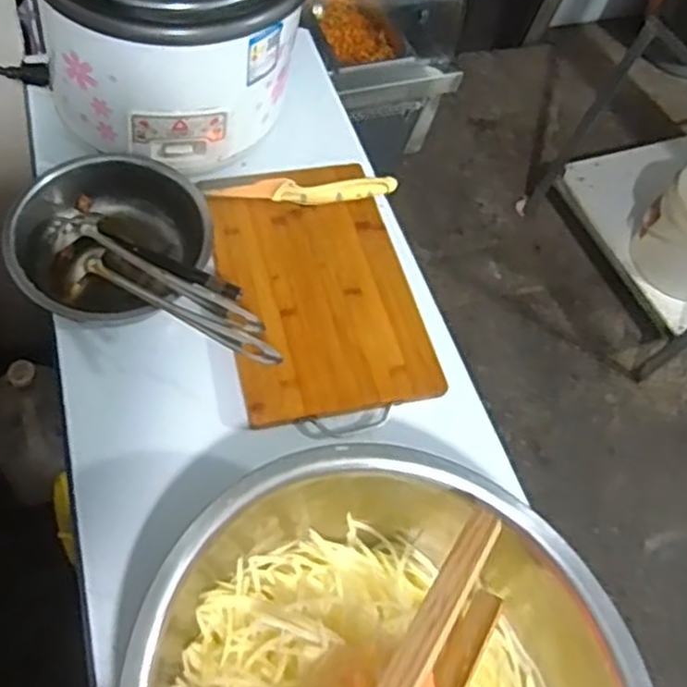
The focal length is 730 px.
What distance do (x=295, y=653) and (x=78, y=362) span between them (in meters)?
0.332

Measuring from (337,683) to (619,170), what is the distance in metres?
1.625

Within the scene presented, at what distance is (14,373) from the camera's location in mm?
1217

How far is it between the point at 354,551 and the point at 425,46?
1013 millimetres

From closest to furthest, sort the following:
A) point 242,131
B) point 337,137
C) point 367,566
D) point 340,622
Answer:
1. point 340,622
2. point 367,566
3. point 242,131
4. point 337,137

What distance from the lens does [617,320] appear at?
1.905m

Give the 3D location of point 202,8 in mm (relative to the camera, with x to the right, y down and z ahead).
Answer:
(-134, -319, 647)

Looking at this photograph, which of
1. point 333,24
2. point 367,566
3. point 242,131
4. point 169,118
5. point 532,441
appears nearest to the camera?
point 367,566

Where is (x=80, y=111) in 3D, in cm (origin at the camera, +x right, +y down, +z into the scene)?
(-28.6, -25.1, 74.1)

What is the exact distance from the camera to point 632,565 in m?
1.584

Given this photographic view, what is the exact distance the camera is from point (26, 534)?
137.0 centimetres

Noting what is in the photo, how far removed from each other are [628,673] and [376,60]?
1057 mm

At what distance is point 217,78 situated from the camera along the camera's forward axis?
0.703 metres

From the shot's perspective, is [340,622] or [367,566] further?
[367,566]

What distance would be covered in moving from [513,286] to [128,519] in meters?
1.406

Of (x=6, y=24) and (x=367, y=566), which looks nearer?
(x=367, y=566)

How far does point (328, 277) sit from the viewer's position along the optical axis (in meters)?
0.789

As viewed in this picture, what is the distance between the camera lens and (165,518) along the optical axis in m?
0.664

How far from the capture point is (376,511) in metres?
0.677

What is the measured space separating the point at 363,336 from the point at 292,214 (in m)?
0.164

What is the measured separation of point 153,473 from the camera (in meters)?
0.680

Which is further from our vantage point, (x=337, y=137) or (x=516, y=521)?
(x=337, y=137)

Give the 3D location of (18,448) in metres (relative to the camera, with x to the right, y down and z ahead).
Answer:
(-0.551, 0.176, 1.220)
